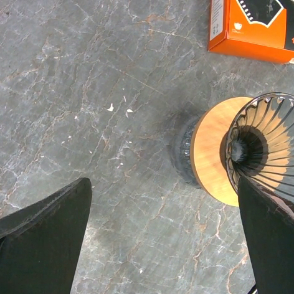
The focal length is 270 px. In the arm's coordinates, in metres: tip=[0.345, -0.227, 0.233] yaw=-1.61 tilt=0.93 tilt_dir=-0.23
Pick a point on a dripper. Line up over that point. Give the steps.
Dripper: at (278, 146)
Where the gripper would land: (122, 168)
Offset right in the picture ≈ 0.153 m
Offset up in the picture ≈ 0.026 m
Picture right, in the arm's axes = (cos(yaw), sin(yaw)) = (cos(-1.61), sin(-1.61)) = (-0.039, -0.999)
Picture up, in the arm's axes = (-sin(yaw), cos(yaw)) = (0.999, -0.039)
Move = offset right · picture right + offset up · picture up = 0.153 · (-0.039, -0.999) + 0.026 · (0.999, -0.039) = (0.020, -0.154) m
New position = tip + move = (0.345, -0.227) + (0.020, -0.154) = (0.365, -0.381) m
Distance to move = √(0.020² + (-0.154)²) = 0.155 m
Lined up to begin with (within 0.02 m)? 0.155 ≥ 0.02, so no
